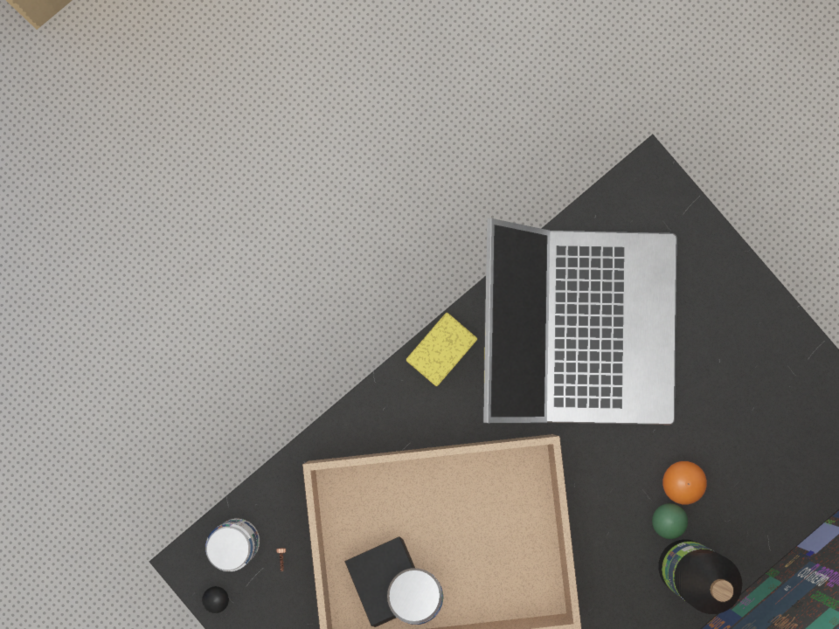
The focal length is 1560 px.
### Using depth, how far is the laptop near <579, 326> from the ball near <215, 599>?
2.4 feet

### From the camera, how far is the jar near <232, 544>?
7.9 feet

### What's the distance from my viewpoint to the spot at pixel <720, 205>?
10.6 feet

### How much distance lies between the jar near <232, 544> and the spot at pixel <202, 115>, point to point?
3.7 feet

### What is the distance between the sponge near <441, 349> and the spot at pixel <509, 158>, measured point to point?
2.7 feet

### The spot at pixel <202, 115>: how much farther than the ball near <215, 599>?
2.4 feet

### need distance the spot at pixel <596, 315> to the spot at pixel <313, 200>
2.9 feet

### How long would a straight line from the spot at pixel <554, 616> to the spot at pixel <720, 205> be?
3.6 feet

